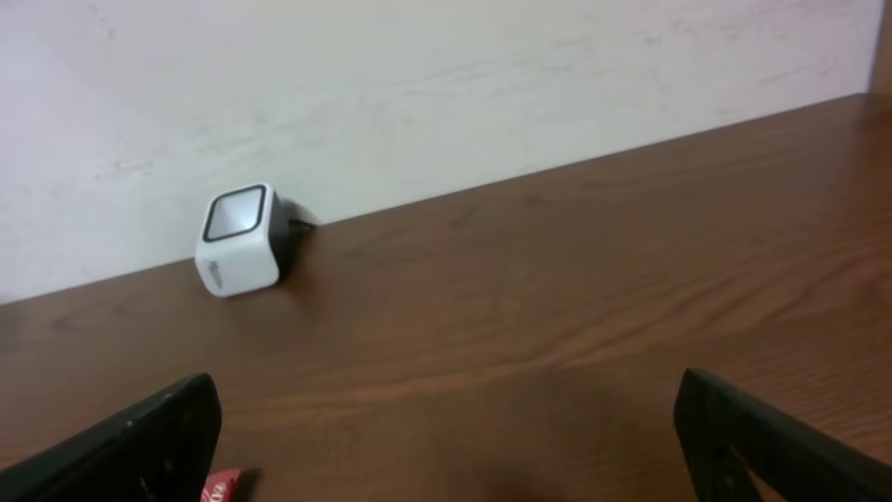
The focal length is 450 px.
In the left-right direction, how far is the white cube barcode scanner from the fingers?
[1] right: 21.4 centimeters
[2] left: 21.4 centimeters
[2]
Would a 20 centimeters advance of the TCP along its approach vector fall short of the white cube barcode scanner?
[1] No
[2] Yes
[2]
